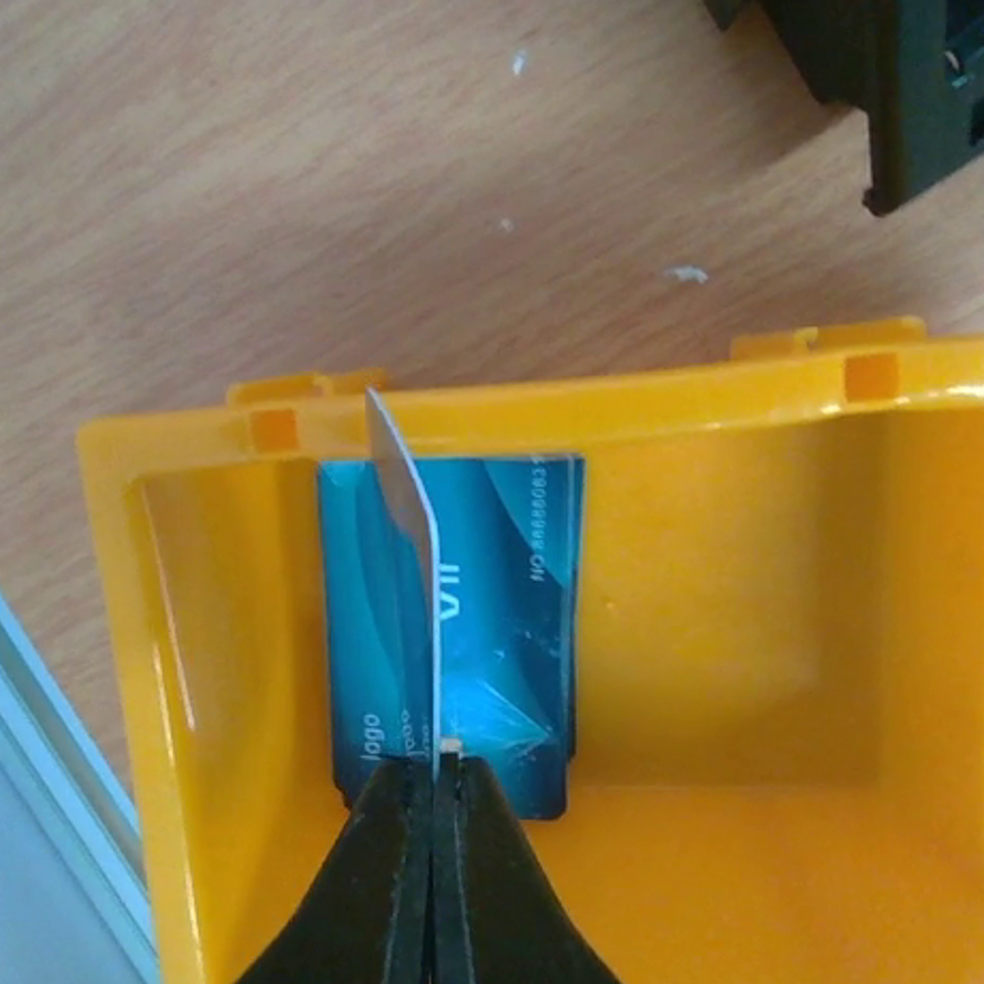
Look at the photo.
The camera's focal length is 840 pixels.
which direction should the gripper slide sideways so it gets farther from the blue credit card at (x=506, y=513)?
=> Left.
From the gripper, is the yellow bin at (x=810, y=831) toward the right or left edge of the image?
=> Right.
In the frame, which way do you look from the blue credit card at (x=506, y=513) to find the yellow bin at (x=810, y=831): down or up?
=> Down.
